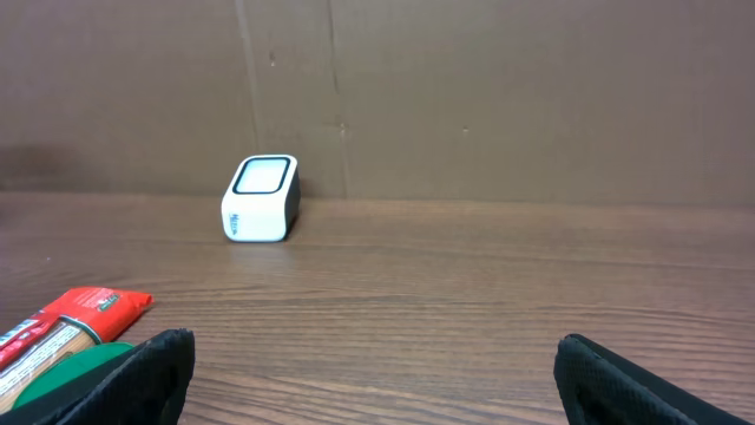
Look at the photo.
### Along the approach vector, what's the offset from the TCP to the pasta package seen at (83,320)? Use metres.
Projected onto the approach axis, the distance from the fingertips to the pasta package seen at (83,320) comes to 0.20 metres.

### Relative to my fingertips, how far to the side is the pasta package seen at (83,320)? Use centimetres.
The lateral shift required before the jaws line up with the pasta package seen at (83,320) is 27 centimetres left.

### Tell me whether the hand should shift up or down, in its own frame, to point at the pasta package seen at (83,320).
In the end effector's frame, pointing straight at the pasta package seen at (83,320) requires the gripper to move down.

